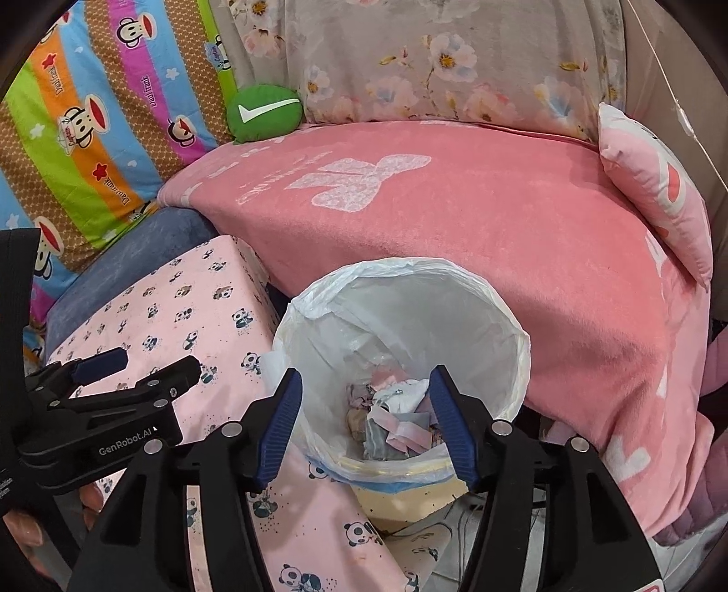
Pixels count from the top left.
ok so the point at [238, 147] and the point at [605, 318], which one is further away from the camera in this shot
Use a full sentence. Of the point at [238, 147] and the point at [605, 318], the more distant from the viewpoint is the point at [238, 147].
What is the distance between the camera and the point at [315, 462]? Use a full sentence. Seen from the camera, the point at [315, 462] lies at a depth of 201 mm.
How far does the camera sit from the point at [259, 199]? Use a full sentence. Along the camera's viewing axis, the point at [259, 199] is 500 mm out.
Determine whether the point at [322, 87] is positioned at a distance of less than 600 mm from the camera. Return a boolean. False
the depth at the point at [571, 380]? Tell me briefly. The point at [571, 380] sits 266 mm from the camera.
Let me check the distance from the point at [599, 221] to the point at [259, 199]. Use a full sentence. Taking depth into account, the point at [599, 221] and the point at [259, 199] are 605 mm apart.
